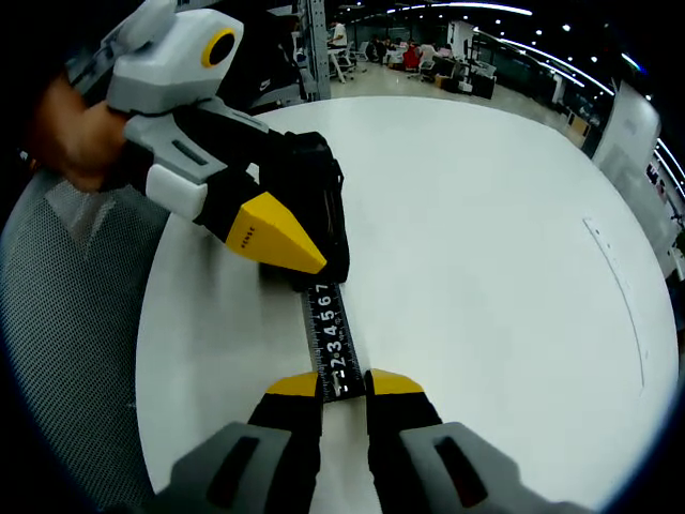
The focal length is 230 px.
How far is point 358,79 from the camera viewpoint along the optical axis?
330.4 cm

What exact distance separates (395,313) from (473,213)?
0.134 m

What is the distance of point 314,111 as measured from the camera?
0.359 meters

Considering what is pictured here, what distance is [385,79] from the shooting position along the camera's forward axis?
3.254 metres

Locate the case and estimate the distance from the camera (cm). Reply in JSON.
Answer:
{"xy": [311, 203], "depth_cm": 11.3}

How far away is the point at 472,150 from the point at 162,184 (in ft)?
1.187

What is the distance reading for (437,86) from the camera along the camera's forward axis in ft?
10.264

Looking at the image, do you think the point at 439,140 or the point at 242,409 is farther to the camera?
the point at 439,140

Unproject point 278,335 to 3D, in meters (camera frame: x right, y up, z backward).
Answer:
(-0.045, -0.047, -0.140)

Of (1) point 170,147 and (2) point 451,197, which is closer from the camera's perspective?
(1) point 170,147

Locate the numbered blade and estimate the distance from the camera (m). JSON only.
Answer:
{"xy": [329, 327], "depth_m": 0.128}

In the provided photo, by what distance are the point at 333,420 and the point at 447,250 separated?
150mm

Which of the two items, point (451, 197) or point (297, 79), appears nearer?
point (451, 197)

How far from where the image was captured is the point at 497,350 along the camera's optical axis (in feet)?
0.408

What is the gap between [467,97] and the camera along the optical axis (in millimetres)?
2848

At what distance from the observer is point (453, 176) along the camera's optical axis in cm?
22.8

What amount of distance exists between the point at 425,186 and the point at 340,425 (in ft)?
0.730

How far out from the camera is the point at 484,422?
0.323 ft

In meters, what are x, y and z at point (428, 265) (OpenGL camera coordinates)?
(0.062, 0.000, -0.164)
